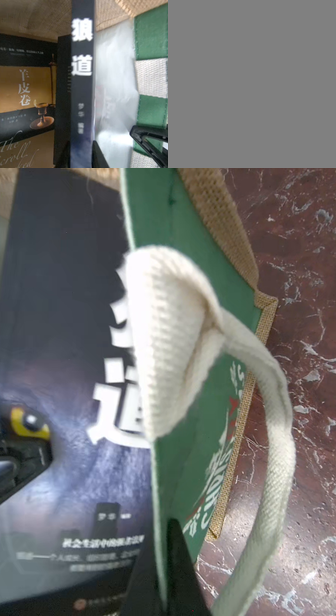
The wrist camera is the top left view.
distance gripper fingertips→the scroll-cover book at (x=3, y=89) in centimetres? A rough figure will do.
Distance from the claw tips to the scroll-cover book at (x=3, y=89) is estimated at 11 centimetres.
